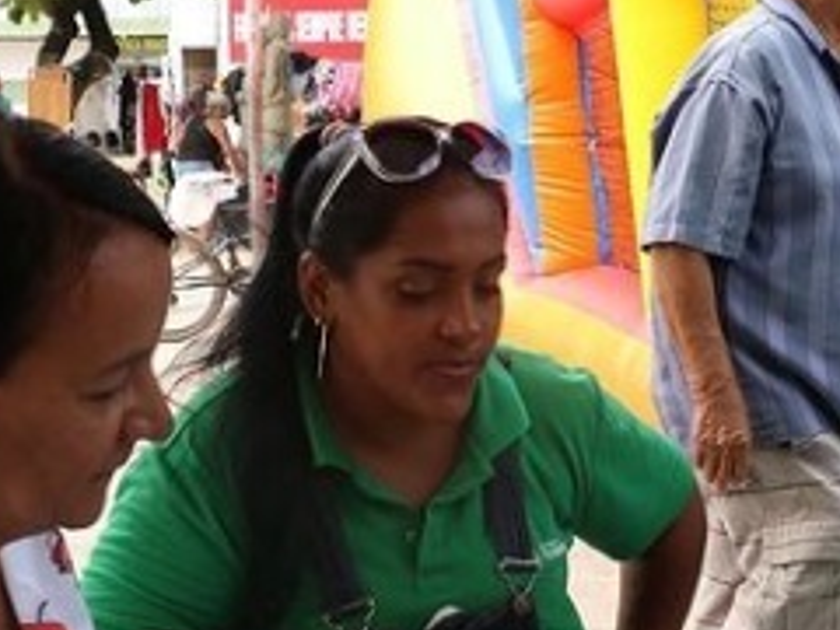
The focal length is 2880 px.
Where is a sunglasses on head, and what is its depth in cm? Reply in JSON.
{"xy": [414, 155], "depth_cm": 210.8}
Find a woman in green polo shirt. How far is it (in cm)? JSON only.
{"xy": [386, 484], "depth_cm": 208.4}
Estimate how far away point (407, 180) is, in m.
2.093
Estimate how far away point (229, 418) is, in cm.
208.5
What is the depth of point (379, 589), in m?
2.062
